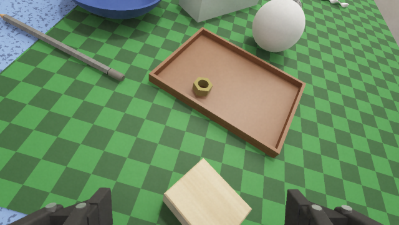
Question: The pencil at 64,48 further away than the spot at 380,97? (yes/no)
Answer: No

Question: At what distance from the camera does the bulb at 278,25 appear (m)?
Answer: 0.214 m

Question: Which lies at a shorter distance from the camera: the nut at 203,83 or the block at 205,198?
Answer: The block

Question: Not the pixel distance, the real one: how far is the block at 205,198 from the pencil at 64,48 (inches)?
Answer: 7.2 in

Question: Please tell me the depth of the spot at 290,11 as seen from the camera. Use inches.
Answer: 8.3 in

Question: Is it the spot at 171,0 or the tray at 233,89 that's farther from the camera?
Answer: The spot at 171,0

